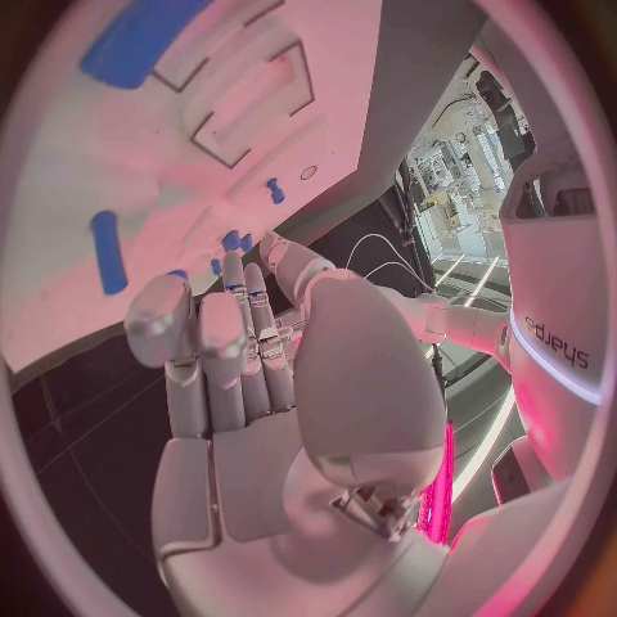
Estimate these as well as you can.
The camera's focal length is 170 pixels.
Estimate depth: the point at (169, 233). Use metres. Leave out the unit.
0.134
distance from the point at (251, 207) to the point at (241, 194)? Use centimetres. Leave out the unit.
3.3
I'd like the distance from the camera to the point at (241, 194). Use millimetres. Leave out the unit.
160
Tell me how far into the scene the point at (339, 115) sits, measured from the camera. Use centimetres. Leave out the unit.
12.4
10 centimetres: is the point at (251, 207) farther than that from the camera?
Yes.
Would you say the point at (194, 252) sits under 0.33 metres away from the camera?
Yes.
